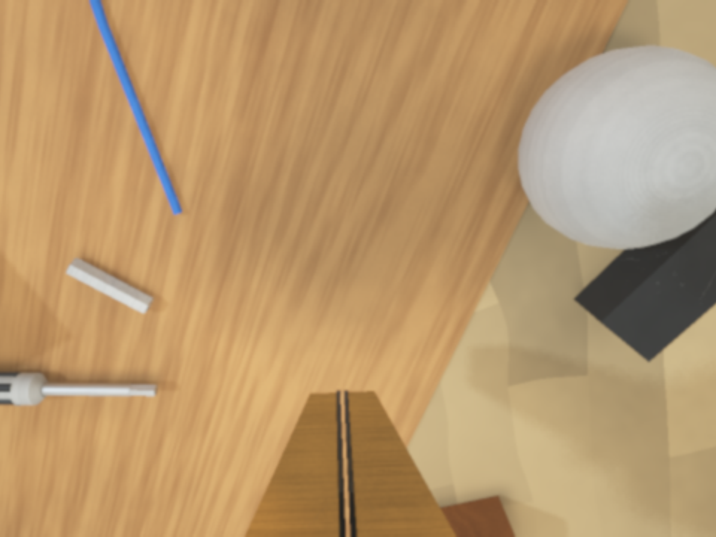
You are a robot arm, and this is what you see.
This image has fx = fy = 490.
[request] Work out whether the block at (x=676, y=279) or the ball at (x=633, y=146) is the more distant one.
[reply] the block
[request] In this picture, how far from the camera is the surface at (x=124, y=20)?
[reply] 15.2 cm
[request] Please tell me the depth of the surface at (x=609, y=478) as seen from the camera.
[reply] 23.2 cm
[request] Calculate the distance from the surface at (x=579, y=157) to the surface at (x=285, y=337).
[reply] 12.3 cm
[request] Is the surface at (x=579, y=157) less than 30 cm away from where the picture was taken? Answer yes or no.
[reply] yes
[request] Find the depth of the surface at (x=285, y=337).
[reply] 19.6 cm
